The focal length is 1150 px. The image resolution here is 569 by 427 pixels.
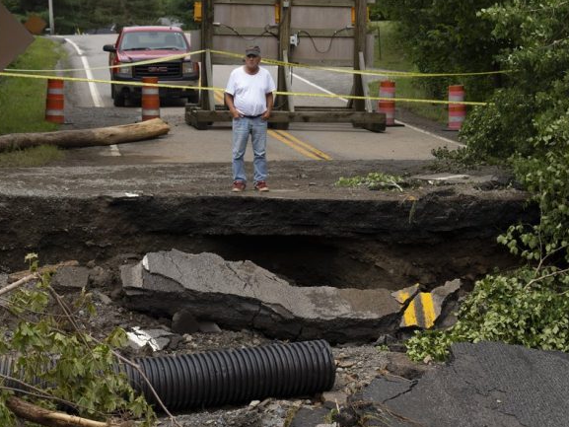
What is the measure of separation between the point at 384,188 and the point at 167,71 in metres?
15.3

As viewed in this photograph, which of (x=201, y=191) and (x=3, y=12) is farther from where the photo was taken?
(x=3, y=12)

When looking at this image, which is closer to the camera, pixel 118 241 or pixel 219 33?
pixel 118 241

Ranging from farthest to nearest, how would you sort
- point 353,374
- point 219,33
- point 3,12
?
1. point 219,33
2. point 3,12
3. point 353,374

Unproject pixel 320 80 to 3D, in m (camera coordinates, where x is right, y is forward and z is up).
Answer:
(1.07, 34.62, 4.01)

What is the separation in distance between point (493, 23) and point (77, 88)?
16333 mm

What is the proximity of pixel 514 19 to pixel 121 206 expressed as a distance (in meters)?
4.19

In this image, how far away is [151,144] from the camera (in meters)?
18.7

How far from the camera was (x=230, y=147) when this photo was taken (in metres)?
18.2

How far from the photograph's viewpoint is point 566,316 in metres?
9.85

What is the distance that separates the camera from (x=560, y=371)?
876 cm

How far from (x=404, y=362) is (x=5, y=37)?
9.93 meters

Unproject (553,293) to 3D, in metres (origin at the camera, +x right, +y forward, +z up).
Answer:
(2.33, 9.97, -0.69)

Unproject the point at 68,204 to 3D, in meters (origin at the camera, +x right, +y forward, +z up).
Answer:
(-2.11, 11.19, 0.09)

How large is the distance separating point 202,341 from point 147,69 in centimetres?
1719

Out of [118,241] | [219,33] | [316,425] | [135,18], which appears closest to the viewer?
[316,425]

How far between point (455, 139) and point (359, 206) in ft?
33.5

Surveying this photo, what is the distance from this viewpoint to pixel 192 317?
33.5 ft

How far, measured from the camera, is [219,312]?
1023 centimetres

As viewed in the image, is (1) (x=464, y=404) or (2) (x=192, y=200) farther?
(2) (x=192, y=200)

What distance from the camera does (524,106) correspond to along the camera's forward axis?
12428mm

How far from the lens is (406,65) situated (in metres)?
37.1

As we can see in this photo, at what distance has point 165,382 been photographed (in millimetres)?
8610
